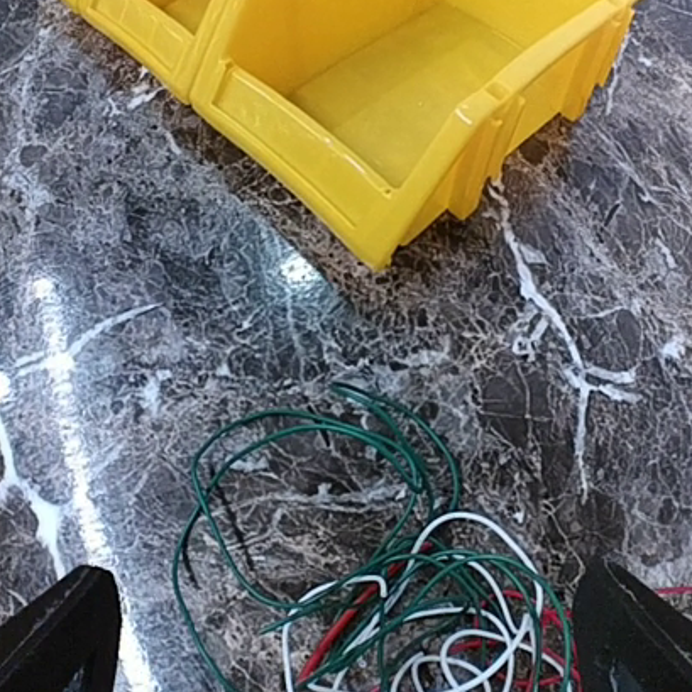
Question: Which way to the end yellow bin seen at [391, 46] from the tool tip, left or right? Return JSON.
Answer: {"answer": "right"}

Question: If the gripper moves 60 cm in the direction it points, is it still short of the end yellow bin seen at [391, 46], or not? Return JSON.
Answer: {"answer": false}

